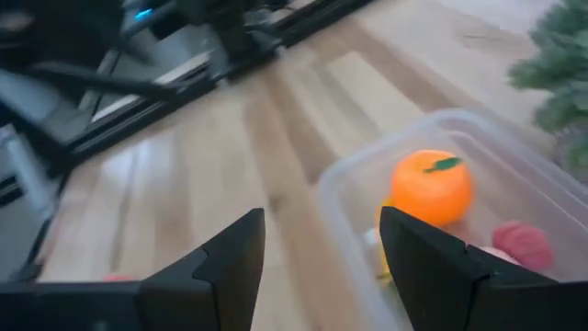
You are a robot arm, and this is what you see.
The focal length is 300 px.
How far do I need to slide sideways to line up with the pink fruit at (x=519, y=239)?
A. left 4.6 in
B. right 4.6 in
B. right 4.6 in
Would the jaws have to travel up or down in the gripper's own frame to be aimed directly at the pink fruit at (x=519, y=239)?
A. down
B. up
A. down
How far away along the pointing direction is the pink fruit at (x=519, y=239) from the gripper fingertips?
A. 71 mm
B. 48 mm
B. 48 mm
